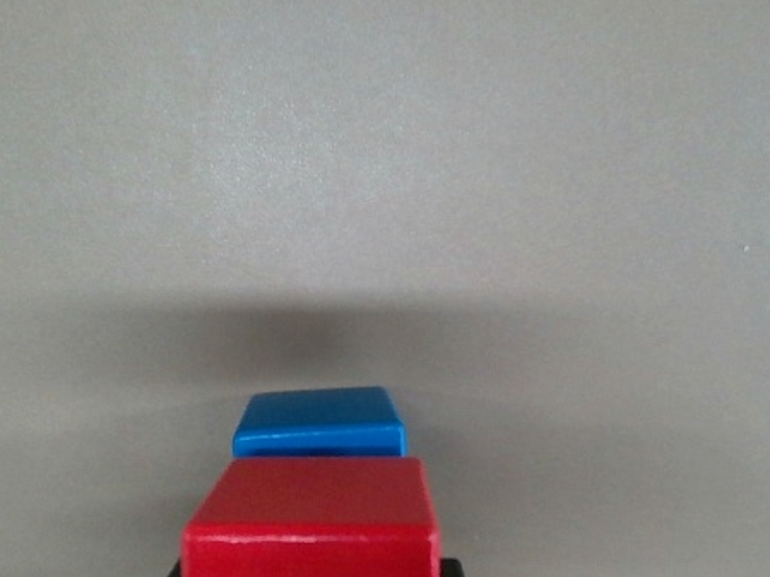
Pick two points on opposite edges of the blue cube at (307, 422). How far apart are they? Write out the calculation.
Physical size ≈ 4.9 cm
Opposite edges: (238, 423), (402, 421)
Size in pixels = √((402 − 238)² + (423 − 421)²) = 164 px
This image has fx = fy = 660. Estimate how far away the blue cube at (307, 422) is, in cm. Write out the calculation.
Depth = focal length × physical size ÷ size in pixels = 660 × 4.9 ÷ 164 = 19.7 cm
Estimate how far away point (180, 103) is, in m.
0.216
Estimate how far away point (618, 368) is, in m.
0.241
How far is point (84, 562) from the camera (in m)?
0.238
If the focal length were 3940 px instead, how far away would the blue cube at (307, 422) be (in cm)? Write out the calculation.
Depth = focal length × physical size ÷ size in pixels = 3940 × 4.9 ÷ 164 = 117.7 cm
